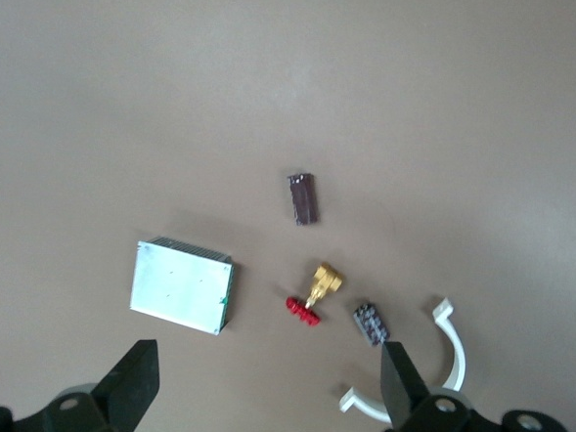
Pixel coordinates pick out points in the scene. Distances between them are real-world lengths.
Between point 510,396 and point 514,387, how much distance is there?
1.3 centimetres

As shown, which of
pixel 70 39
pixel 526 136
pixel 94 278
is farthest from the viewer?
pixel 94 278

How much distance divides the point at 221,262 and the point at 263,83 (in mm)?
230

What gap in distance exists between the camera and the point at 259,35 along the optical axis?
463 millimetres

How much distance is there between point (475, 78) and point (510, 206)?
154 mm

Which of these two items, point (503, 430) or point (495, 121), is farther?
point (495, 121)

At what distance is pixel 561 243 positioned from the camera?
1.431ft

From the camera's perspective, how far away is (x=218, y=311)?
491mm

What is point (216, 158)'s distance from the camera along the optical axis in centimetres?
49.7

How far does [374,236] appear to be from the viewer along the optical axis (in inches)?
18.72

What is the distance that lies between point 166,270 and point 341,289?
230 mm

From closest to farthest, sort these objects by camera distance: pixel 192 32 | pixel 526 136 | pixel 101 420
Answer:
pixel 101 420
pixel 526 136
pixel 192 32

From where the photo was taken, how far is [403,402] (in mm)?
119

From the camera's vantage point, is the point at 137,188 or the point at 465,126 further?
the point at 137,188

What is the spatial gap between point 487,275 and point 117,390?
1.484ft

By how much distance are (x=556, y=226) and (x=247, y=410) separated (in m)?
0.475

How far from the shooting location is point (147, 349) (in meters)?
0.140

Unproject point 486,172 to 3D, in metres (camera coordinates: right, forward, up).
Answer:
(0.233, 0.439, 0.051)

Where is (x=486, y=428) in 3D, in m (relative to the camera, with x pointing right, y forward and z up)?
(0.054, 0.101, -0.058)

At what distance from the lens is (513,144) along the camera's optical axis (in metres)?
0.429

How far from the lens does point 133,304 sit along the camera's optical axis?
51.3 cm

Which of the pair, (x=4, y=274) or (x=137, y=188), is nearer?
(x=137, y=188)

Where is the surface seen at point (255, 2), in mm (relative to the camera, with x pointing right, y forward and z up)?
(-39, 457, 258)
